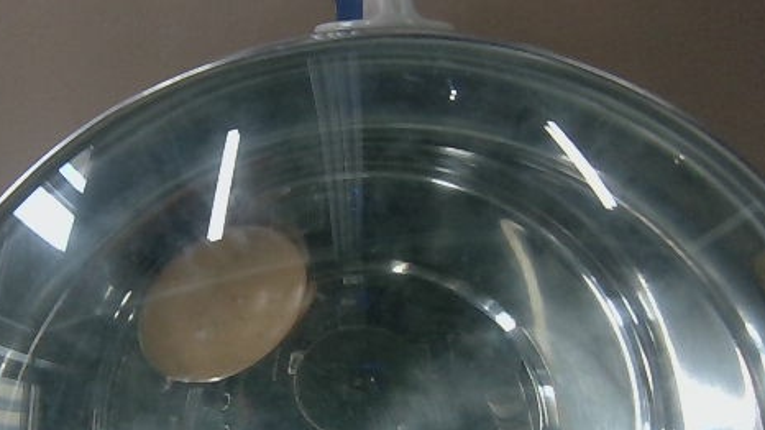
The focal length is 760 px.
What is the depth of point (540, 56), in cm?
16.8
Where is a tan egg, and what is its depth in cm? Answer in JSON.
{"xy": [230, 296], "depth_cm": 23.3}
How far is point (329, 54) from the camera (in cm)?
17.2
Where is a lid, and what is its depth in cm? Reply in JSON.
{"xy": [412, 263], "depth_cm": 25.7}
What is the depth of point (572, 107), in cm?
17.4
